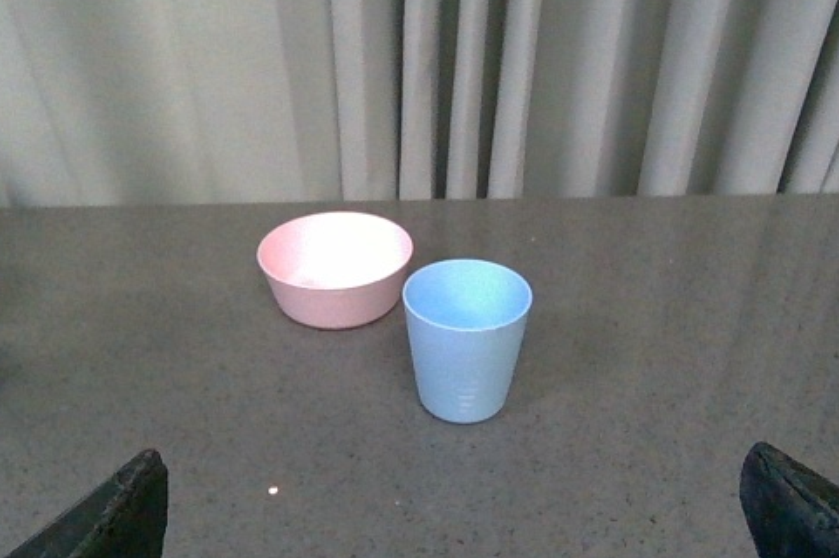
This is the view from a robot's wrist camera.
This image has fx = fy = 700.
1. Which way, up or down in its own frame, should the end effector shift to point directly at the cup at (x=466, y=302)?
Down.
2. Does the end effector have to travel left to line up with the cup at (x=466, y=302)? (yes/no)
No.
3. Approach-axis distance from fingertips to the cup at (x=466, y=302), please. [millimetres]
320 mm.
